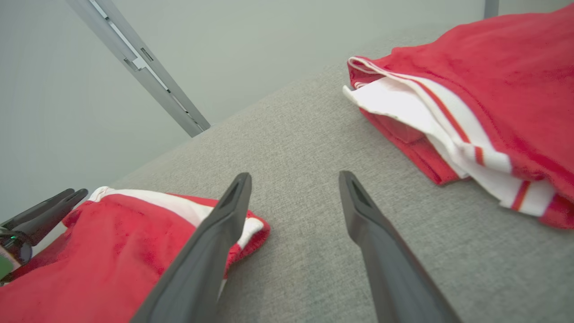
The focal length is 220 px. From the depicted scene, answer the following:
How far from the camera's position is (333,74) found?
297mm

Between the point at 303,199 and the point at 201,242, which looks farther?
the point at 303,199

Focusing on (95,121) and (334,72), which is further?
(95,121)

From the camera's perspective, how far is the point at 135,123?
621mm

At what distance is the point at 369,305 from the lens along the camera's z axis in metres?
0.108

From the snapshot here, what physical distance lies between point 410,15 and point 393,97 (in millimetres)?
640

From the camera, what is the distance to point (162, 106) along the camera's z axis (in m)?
0.616

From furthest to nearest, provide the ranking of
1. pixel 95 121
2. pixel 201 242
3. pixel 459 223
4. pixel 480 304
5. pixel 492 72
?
pixel 95 121 > pixel 492 72 > pixel 459 223 > pixel 480 304 > pixel 201 242

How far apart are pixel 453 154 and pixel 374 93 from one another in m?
0.072

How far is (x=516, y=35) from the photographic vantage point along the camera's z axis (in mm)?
156

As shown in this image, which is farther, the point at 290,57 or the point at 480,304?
the point at 290,57

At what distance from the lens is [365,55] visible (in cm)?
30.6

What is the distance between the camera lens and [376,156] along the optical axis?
0.165 m

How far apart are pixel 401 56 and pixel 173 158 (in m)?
0.316

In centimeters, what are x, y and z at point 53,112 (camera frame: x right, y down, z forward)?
(-61.4, -12.8, 54.9)

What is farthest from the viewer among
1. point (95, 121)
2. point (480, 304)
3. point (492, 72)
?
point (95, 121)

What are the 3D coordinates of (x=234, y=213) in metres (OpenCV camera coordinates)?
(-0.020, 0.020, 0.083)

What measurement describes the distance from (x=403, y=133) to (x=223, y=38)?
55.4cm

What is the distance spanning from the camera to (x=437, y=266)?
107 millimetres

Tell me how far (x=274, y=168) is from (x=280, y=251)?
0.258ft

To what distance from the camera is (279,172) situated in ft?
0.641

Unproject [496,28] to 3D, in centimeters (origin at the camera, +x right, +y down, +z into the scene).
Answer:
(18.1, -11.6, 18.4)

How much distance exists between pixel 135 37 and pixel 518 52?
2.173 ft
